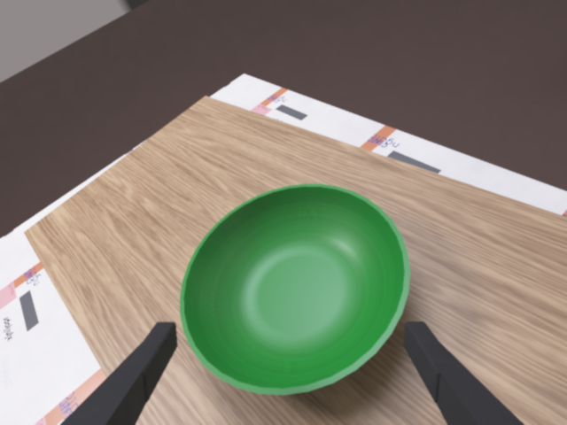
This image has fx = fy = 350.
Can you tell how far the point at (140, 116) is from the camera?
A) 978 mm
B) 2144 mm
B
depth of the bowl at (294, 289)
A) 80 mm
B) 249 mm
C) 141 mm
B
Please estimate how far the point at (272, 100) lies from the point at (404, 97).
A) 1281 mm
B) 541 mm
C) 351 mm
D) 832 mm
A
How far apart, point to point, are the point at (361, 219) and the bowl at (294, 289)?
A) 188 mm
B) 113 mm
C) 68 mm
C
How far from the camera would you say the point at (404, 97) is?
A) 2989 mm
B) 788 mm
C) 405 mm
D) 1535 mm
D
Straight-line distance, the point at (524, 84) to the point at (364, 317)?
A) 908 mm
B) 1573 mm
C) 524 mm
B
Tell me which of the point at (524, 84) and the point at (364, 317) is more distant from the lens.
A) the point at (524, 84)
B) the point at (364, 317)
A
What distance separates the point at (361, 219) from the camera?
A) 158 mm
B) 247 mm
B
